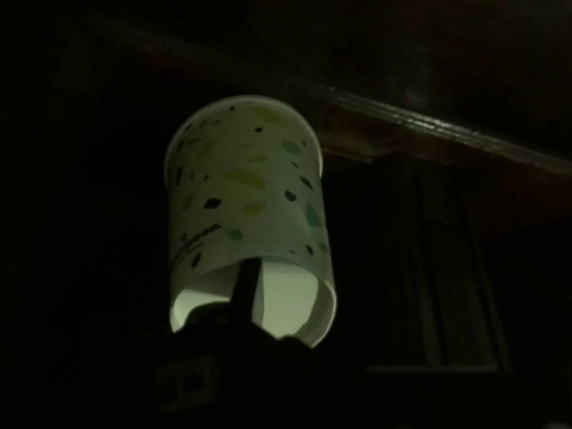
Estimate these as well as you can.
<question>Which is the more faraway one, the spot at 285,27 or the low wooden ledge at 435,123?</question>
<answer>The low wooden ledge at 435,123 is the farther one.</answer>
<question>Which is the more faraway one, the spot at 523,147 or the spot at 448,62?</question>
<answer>The spot at 523,147 is the farther one.</answer>
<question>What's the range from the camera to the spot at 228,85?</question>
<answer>I'd say 22.0 centimetres.</answer>
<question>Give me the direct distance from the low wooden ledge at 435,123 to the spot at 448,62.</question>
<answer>Approximately 3.7 centimetres.</answer>
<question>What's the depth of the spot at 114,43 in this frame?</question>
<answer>Around 20.5 centimetres.</answer>
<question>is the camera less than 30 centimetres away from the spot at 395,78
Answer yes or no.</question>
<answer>yes</answer>
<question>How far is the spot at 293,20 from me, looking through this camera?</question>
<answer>It's 19.6 centimetres away.</answer>
